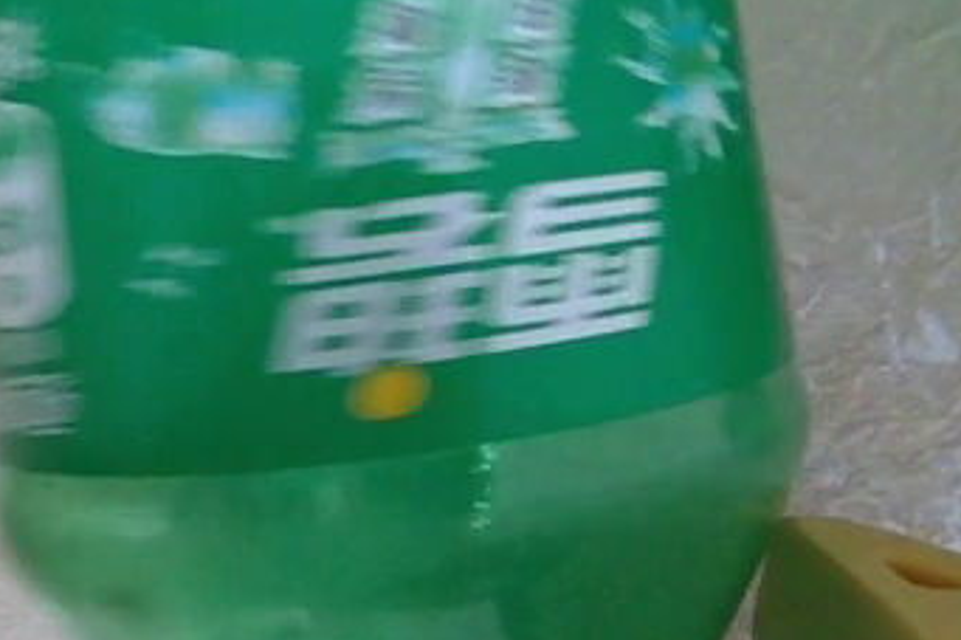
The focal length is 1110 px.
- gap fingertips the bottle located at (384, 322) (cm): 3
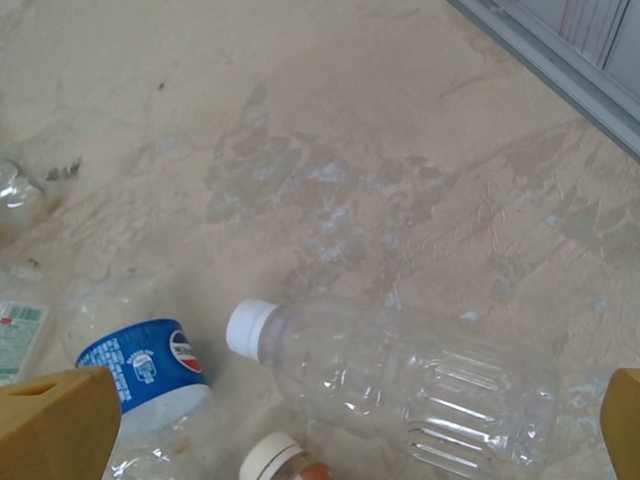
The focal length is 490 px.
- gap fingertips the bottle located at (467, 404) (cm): 13
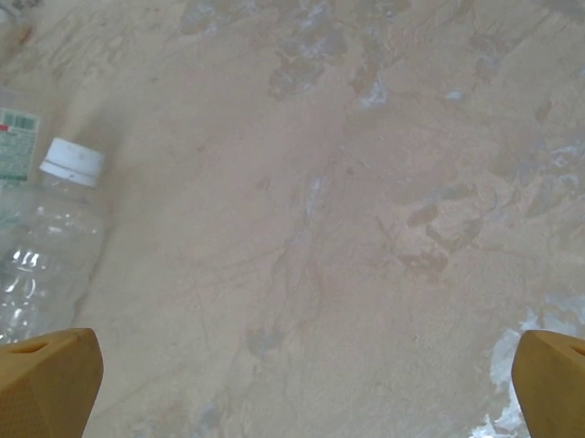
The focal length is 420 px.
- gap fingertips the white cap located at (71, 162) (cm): 20
